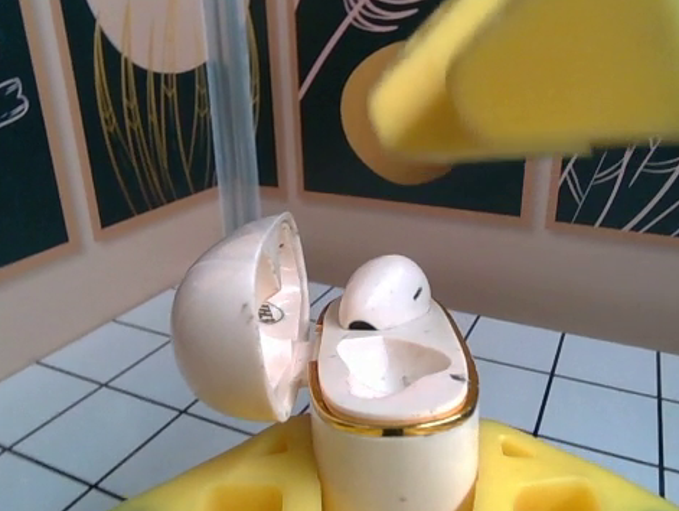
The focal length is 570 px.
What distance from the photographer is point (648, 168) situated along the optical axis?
60.4 centimetres

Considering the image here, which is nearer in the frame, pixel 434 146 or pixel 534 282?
pixel 434 146

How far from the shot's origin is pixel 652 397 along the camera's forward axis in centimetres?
52.3

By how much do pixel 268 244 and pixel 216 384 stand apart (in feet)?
0.076

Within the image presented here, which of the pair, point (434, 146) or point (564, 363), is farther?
point (564, 363)

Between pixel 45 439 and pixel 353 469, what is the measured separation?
524 mm

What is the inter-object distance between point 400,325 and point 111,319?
67.9 cm

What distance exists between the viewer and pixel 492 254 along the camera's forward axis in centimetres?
72.0

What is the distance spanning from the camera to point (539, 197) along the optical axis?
67.1 centimetres

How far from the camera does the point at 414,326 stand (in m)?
0.088

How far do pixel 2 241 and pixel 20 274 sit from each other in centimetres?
4.0

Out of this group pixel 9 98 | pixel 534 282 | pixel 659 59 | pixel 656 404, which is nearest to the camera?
pixel 659 59

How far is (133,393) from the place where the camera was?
56.4cm

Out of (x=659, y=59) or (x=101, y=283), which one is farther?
(x=101, y=283)

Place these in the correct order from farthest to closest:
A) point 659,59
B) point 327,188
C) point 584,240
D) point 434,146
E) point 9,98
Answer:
1. point 327,188
2. point 584,240
3. point 9,98
4. point 434,146
5. point 659,59

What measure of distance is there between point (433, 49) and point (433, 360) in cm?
8.1

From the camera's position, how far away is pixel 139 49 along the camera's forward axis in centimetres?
67.8

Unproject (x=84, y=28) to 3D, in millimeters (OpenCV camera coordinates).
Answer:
(-268, -239, 612)

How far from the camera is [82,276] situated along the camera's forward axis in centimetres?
65.8

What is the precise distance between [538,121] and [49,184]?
2.021 ft

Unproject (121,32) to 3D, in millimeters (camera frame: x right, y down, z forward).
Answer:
(-244, -251, 652)

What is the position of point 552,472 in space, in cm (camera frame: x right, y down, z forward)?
(2.7, 2.7, 7.0)

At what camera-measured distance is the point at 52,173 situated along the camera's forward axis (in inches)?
23.88
